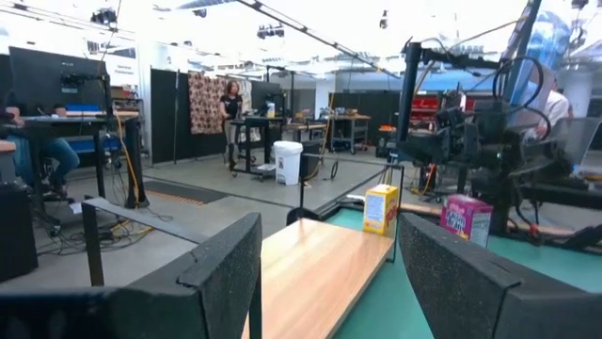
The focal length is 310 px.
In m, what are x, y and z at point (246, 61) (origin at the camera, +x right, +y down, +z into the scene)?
(-0.932, -1.819, 5.001)

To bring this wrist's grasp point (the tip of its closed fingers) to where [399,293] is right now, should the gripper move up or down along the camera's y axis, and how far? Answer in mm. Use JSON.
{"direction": "down", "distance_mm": 164}

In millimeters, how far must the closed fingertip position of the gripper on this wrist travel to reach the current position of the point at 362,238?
458

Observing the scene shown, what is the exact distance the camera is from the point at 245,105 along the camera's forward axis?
16.039 feet

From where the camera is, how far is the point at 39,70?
7.010 feet

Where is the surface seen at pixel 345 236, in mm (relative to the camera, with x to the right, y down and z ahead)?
(76, 117, 553)

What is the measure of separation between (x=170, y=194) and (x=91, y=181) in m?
1.132

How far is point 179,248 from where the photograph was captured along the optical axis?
7.586ft

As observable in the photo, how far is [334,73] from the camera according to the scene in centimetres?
494.7

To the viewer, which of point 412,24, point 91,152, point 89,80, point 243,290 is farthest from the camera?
point 412,24

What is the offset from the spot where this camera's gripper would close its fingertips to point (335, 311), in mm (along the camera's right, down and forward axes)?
(26, 139, 237)

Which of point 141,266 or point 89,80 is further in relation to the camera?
point 89,80

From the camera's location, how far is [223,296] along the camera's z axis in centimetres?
6.9

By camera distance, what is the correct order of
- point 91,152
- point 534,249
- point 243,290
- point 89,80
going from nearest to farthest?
1. point 243,290
2. point 534,249
3. point 89,80
4. point 91,152

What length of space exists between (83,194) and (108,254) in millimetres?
1304

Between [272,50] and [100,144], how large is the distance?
10.087 ft

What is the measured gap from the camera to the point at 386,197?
0.559m

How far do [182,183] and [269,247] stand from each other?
139.20 inches

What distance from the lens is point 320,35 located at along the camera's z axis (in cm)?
463.4

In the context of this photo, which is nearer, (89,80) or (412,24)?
(89,80)

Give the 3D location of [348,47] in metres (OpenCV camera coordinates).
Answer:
(0.714, -1.983, 4.831)

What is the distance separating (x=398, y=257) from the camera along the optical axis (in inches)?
22.41

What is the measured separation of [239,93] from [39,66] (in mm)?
2994

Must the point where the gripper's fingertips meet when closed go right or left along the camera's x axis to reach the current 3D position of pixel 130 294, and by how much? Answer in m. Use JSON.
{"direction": "left", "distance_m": 0.032}

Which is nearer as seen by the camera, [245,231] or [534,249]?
[245,231]

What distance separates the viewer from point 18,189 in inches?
74.09

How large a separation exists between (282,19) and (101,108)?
2.680 metres
